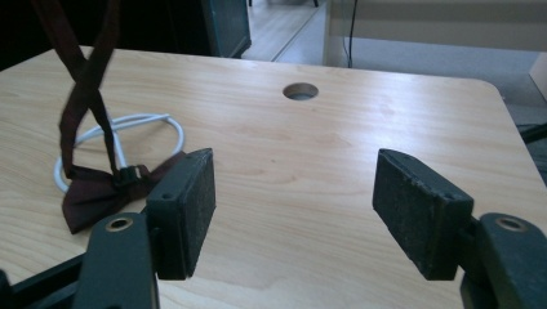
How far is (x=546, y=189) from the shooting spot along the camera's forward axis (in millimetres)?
248

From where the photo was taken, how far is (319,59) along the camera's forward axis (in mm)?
1977

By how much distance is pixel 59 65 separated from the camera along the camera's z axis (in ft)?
1.69

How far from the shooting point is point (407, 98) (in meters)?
0.36

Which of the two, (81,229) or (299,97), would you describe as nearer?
(81,229)

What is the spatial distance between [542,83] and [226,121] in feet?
6.53

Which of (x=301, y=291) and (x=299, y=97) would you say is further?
(x=299, y=97)

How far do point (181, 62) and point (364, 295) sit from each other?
0.45 meters

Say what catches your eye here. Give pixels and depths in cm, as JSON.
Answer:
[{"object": "bow", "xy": [106, 193], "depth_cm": 24.3}]

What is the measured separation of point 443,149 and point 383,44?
82.70 inches

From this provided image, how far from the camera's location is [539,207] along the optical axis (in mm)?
229

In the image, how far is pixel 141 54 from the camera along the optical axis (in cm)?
53.3

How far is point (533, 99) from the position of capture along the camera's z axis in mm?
1450

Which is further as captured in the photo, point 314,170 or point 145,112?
point 145,112

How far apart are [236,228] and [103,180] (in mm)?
128

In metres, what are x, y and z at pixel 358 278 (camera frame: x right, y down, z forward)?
(0.060, 0.088, 0.197)

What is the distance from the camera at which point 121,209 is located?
0.25 meters

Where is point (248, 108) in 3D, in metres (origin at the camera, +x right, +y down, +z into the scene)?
(-0.032, -0.059, 0.365)
